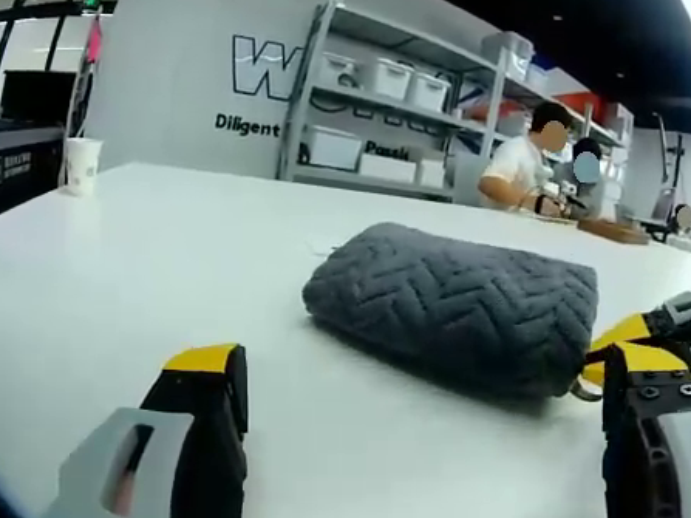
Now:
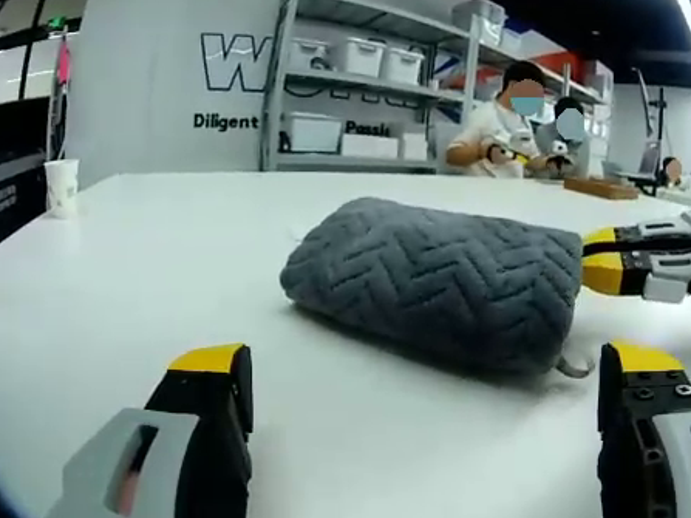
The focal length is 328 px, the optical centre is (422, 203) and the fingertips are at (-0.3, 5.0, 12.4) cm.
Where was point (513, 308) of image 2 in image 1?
[538, 330]
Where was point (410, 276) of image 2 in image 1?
[438, 297]
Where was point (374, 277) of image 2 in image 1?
[402, 297]
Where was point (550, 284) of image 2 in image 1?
[570, 310]
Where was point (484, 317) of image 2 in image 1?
[510, 338]
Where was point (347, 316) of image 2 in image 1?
[369, 333]
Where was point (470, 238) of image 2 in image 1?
[495, 267]
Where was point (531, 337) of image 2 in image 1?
[553, 358]
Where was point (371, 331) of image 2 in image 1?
[391, 349]
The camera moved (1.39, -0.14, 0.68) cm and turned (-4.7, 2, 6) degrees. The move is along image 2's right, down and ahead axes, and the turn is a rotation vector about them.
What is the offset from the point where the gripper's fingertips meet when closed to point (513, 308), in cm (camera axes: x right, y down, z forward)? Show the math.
Same point in image 1: (538, 330)
Lens distortion: too large to triangulate
Depth ≈ 15.9 cm
Right of the camera ≈ 4.8 cm
Down from the camera ≈ 5.4 cm
Offset = (right, down, depth) − fingertips = (4.8, 5.4, 15.9) − (-0.3, 5.0, 12.4) = (5.1, 0.4, 3.5) cm
Between the fingers? no
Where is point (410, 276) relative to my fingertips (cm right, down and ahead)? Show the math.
Same point in image 1: (438, 297)
Lens distortion: small
With the camera's turn undone = (438, 297) rotated by (4.7, -2, -6) degrees = (434, 267)
Disparity in x = 434 − 410 = 24 px
Pixels from centre = 434 − 422 = 12 px
Depth = (focal length × move right − pixels from centre × move ahead) / disparity = (328 × 1.39 − 12 × 0.68) / 24 = (455.92 − 8.16) / 24 = 447.76 / 24 = 18.7 cm
Right of the camera = (x − centre x) × depth / focal length = (410 − 422) × 18.7 / 328 = -0.7 cm
Down from the camera = (y − centre y) × depth / focal length = (276 − 203) × 18.7 / 328 = 4.2 cm
Offset = (right, down, depth) − fingertips = (-0.7, 4.2, 18.7) − (-0.3, 5.0, 12.4) = (-0.4, -0.8, 6.3) cm
Between the fingers? no
